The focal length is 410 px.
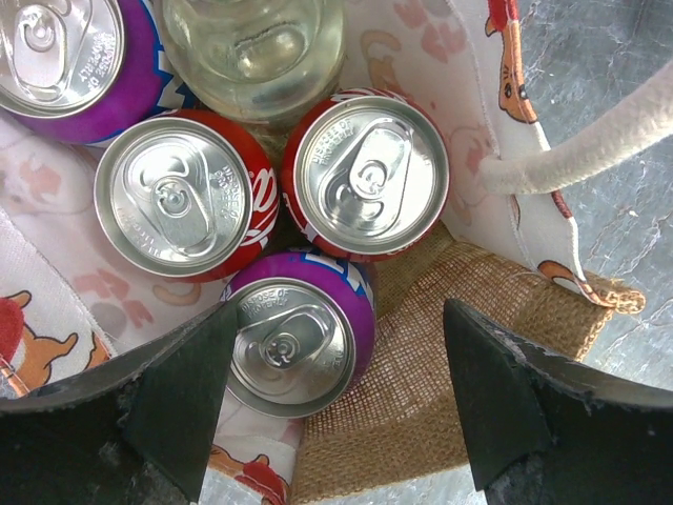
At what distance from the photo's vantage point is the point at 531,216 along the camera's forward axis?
12.0cm

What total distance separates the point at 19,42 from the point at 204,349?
10.9 cm

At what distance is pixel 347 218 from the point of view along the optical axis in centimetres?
14.1

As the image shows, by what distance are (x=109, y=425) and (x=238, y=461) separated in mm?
89

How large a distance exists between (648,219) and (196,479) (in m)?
0.298

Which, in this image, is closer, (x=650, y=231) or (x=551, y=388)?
(x=551, y=388)

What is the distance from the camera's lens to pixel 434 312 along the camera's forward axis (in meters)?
0.188

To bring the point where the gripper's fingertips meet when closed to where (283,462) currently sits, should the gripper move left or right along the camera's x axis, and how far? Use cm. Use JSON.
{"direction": "left", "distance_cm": 2.0}

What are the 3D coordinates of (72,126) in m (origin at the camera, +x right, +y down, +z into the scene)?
(-0.092, -0.042, 0.137)

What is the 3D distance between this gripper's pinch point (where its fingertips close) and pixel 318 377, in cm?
2.7

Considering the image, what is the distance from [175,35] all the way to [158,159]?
1.63 inches

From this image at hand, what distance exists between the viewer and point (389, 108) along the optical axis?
5.31 inches

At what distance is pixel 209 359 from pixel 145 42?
0.106 metres

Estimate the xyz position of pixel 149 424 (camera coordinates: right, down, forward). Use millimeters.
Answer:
(-39, 35, 82)

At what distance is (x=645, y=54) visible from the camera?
0.810ft

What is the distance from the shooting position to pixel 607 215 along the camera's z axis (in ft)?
0.866

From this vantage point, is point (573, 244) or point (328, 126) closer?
point (573, 244)

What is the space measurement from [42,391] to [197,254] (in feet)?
0.254

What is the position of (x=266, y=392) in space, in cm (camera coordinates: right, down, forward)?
(-2.8, 5.2, 15.0)

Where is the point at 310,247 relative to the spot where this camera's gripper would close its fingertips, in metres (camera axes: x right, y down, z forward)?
(-0.010, -0.021, 0.012)

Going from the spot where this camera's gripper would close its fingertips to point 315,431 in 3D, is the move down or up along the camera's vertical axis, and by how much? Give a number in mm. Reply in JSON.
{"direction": "down", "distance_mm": 52}

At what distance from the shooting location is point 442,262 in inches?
8.10

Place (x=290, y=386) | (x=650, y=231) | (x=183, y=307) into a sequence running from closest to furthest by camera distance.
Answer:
1. (x=290, y=386)
2. (x=183, y=307)
3. (x=650, y=231)

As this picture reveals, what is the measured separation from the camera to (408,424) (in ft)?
0.491

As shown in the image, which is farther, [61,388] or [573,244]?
[573,244]

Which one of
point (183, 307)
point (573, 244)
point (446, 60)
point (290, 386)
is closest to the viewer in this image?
point (573, 244)

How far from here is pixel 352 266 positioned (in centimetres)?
16.1
